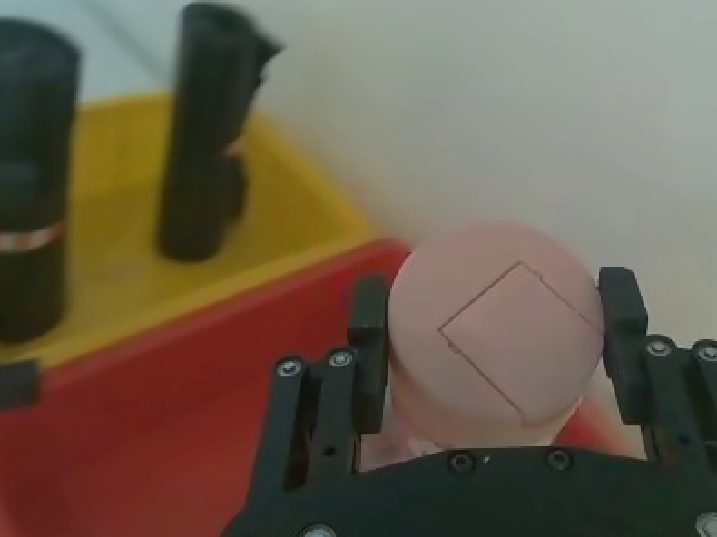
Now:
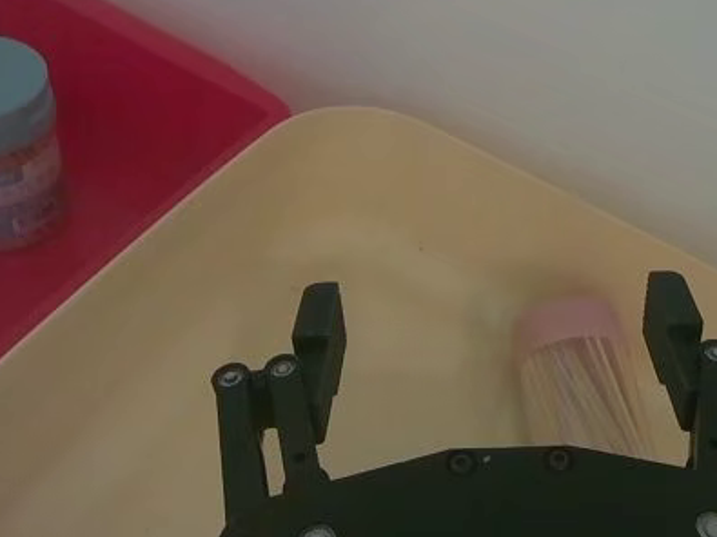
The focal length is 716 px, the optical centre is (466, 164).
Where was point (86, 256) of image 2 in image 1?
hidden
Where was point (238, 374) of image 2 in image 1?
on the gripper
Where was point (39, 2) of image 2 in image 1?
hidden
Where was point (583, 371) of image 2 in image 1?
out of view
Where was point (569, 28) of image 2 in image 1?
out of view
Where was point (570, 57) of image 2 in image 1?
out of view
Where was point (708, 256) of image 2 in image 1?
out of view
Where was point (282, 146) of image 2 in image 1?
hidden
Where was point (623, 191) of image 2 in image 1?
out of view
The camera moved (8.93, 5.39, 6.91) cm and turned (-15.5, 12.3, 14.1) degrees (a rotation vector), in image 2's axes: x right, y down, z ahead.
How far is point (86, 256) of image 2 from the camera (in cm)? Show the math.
In image 1: hidden, so can't triangulate
Estimated depth: about 30.7 cm
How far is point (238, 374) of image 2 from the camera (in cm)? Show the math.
In image 1: it moves with the camera, so can't triangulate
Estimated depth: about 14.6 cm
